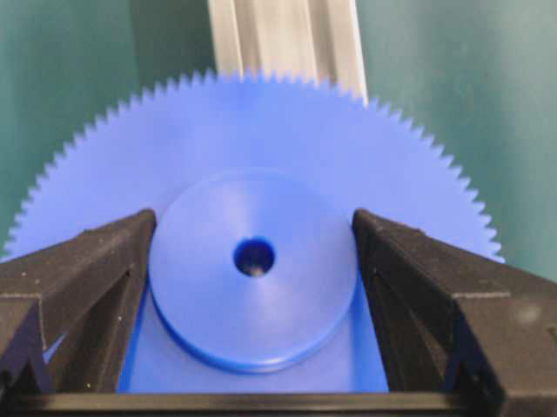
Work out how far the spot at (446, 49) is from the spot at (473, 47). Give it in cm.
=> 1 centimetre
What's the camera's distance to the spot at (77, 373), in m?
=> 0.12 metres
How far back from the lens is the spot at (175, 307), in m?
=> 0.14 metres
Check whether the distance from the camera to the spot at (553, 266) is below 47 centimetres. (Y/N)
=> Y
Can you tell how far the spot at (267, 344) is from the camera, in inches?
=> 5 inches
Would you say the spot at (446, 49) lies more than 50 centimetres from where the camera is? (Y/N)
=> N
